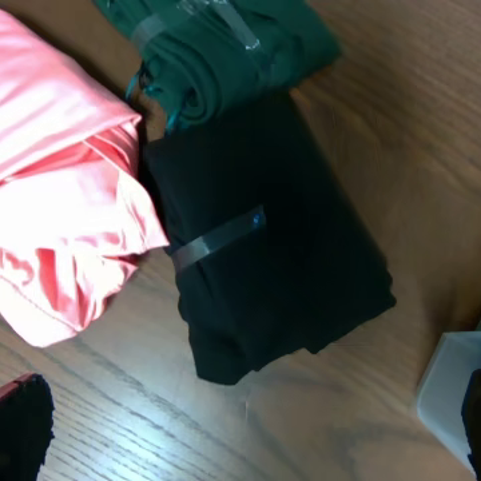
How far must I push the gripper forward so the fingertips line up with the black garment seen at (282,291)?
6.4 inches
Work out how far left or right the black garment seen at (282,291) is from the claw.
Right by 0.8 inches
